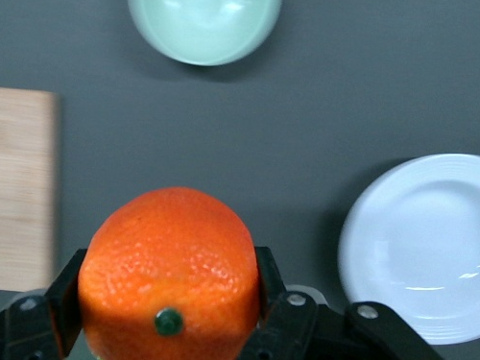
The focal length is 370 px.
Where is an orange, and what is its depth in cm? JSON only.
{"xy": [168, 281], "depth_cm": 12.8}
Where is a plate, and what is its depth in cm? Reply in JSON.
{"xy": [420, 251], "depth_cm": 43.0}
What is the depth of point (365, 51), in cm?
40.6
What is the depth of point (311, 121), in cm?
41.8
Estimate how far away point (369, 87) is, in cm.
41.2
